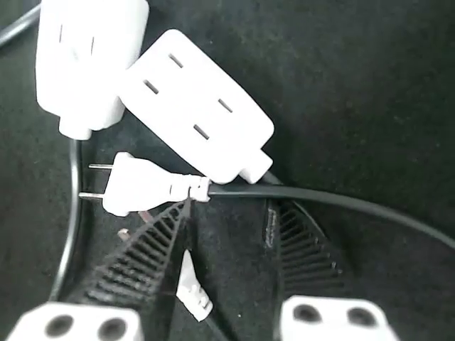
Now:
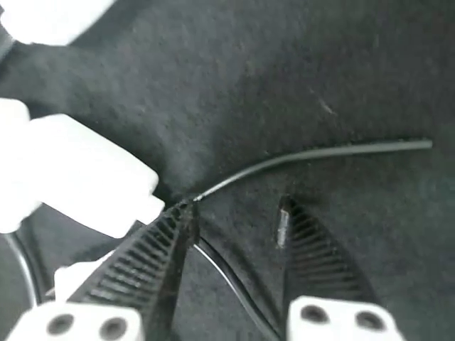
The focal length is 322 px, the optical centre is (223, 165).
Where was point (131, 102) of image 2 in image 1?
[257, 33]
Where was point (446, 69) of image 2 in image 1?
out of view
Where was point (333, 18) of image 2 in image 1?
out of view
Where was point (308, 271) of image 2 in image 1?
on the gripper
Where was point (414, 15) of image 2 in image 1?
out of view
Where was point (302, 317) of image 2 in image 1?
on the gripper
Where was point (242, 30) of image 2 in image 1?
out of view
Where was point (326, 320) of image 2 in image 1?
on the gripper
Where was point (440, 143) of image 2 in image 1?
out of view
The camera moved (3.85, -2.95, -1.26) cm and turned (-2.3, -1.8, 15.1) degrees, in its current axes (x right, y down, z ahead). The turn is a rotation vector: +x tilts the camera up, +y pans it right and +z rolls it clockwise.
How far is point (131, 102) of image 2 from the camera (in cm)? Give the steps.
Match in image 1: (257, 33)
Lens distortion: small
Corrected for the turn = (257, 33) rotated by (2.3, 1.8, -15.1) degrees = (230, 12)
Parallax in x = 230 − 131 = 99 px
Pixels from centre = 230 − 223 = 7 px
Depth = (focal length × move right − pixels from centre × move ahead) / parallax = (322 × 3.85 − 7 × (-1.26)) / 99 = (1239.7 − (-8.82)) / 99 = 1248.52 / 99 = 12.6 cm
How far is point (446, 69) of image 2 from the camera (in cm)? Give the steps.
Match in image 1: out of view, so can't triangulate
Depth by eye ≈ 10.4 cm
